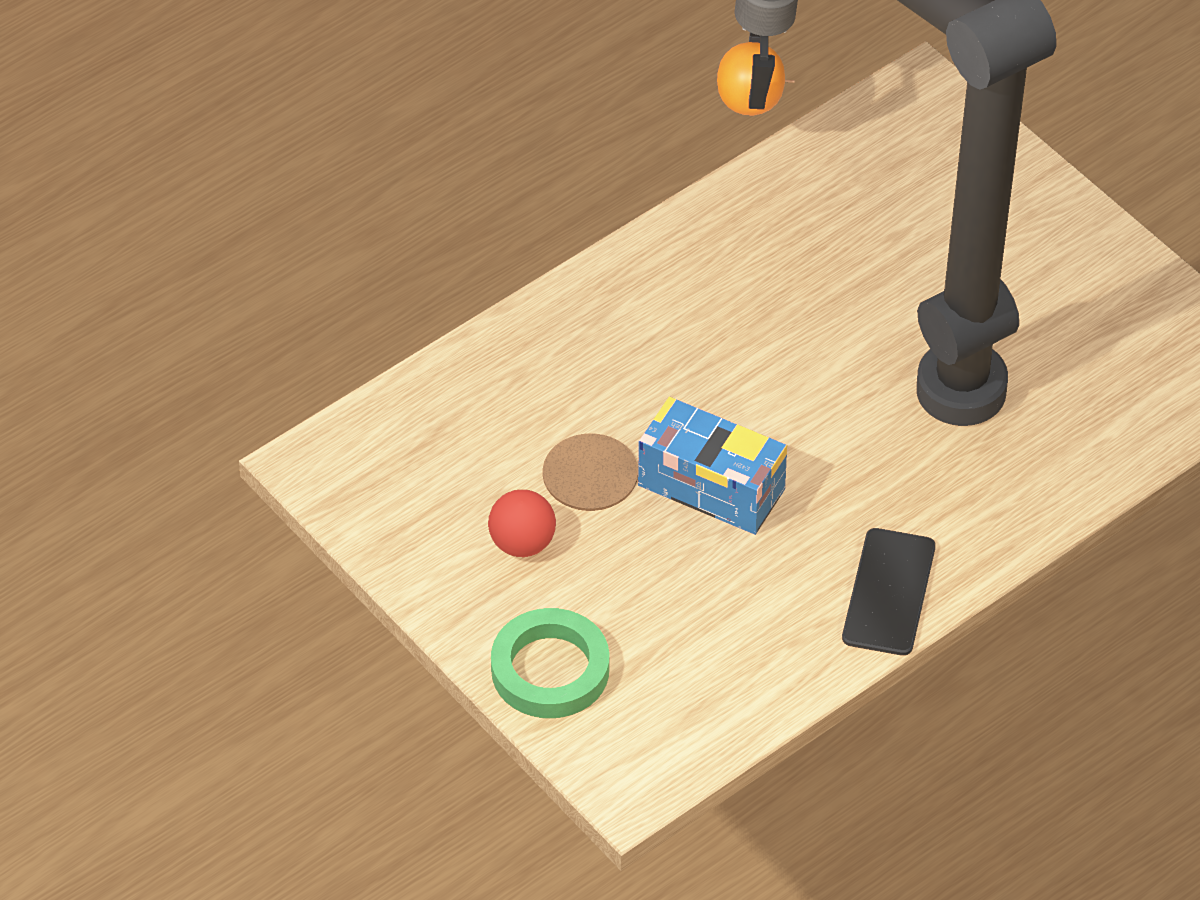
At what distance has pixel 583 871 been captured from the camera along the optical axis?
206.66 inches

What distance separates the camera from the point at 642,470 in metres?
4.446

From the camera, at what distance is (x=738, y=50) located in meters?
4.621

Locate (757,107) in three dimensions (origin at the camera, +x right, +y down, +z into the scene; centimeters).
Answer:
(16.2, -35.2, 460.5)

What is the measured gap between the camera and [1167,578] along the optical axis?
5513 millimetres

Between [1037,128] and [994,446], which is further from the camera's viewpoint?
[1037,128]

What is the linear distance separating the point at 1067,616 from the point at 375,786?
0.874m

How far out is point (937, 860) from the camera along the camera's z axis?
5257 millimetres

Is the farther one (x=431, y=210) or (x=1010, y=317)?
(x=431, y=210)

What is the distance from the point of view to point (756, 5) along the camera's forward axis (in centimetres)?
451.3

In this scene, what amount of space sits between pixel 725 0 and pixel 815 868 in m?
1.413

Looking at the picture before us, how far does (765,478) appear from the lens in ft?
14.384

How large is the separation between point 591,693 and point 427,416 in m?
0.393

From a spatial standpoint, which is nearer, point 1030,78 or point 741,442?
point 741,442

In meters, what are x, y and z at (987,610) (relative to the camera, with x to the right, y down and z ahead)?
(0.379, 0.157, 4.384)

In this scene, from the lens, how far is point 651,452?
4.416 metres

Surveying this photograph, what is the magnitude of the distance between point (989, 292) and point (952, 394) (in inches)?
5.98

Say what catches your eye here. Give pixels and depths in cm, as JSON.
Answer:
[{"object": "ball", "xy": [522, 523], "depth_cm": 436.6}, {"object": "phone", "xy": [889, 591], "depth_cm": 437.7}]
